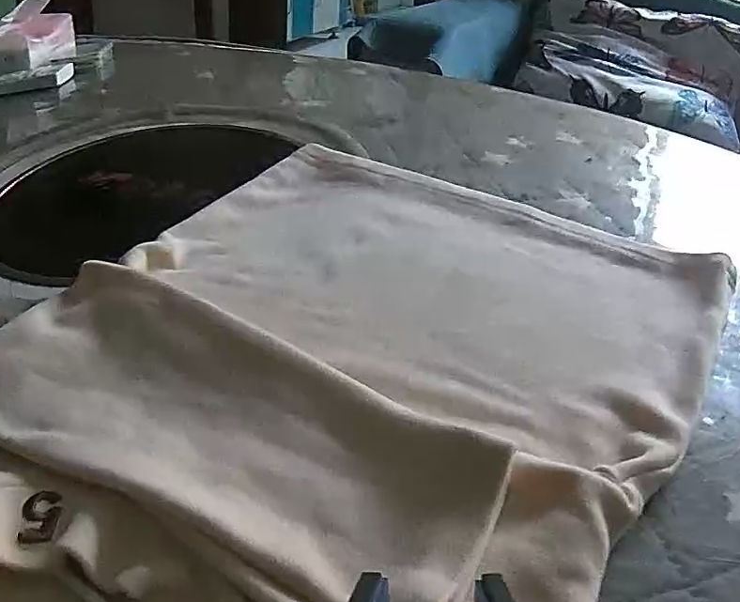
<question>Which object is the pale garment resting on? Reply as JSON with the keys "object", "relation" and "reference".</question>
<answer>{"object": "pale garment", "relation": "on", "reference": "table"}</answer>
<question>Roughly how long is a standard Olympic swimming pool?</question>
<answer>About 50 metres</answer>
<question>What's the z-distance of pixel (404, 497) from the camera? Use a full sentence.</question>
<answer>As far as I can tell, pixel (404, 497) is 21.3 cm from the camera.</answer>
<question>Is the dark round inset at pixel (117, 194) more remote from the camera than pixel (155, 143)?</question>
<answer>No</answer>
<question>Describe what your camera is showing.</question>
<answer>A cream garment lies partly folded on a shiny grey table with a dark round inset, with patterned fabric and other household things in the background.</answer>
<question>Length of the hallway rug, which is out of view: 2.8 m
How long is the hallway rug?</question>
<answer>2.8 m</answer>
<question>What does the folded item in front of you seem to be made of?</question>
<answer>It seems to be made of soft fabric.</answer>
